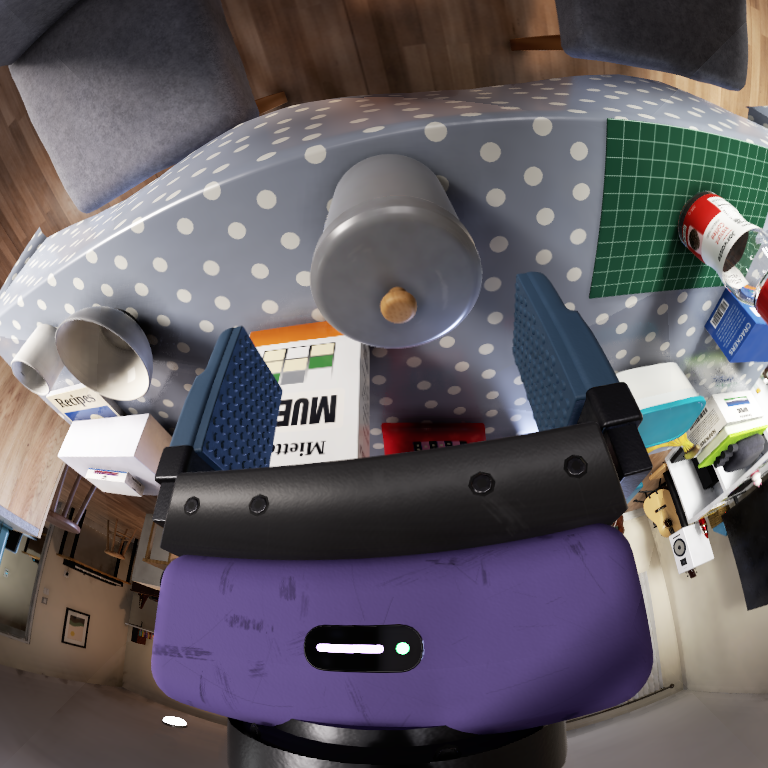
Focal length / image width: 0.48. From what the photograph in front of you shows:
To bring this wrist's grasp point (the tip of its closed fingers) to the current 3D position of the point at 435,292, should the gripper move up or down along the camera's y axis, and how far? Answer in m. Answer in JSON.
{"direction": "up", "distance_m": 0.040}

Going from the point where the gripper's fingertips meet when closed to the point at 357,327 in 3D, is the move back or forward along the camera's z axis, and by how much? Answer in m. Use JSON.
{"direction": "forward", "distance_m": 0.111}

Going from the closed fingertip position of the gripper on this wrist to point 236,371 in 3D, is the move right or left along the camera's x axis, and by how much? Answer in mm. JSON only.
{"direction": "left", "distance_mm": 49}

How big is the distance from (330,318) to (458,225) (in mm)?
101

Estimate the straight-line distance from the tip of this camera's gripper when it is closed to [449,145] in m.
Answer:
0.24

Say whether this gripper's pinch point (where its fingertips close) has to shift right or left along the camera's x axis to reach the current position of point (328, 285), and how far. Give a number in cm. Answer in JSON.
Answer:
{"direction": "left", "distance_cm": 3.4}

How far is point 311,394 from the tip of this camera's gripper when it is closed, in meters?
0.23

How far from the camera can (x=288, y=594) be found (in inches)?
2.12

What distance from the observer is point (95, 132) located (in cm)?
39.4

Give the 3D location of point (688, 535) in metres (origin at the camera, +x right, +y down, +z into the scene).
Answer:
(2.502, 1.245, 2.078)

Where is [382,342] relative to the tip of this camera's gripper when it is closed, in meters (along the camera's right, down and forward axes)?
(-0.001, -0.012, 0.123)

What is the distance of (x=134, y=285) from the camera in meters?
0.36

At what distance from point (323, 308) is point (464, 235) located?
0.10 meters

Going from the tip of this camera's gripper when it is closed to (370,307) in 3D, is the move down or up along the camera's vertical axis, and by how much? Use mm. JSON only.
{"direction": "up", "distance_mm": 31}

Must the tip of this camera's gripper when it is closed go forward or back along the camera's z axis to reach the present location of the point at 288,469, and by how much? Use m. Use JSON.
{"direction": "back", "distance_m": 0.059}

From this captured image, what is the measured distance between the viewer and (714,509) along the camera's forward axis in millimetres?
1837

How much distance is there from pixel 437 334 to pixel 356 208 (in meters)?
0.10

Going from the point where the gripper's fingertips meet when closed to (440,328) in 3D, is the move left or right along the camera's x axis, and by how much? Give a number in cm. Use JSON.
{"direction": "right", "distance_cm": 3.8}

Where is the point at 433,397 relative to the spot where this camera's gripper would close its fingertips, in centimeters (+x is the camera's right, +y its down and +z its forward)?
(7.3, 3.6, 40.1)

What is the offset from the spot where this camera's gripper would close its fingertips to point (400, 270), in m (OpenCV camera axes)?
(0.010, -0.049, 0.075)
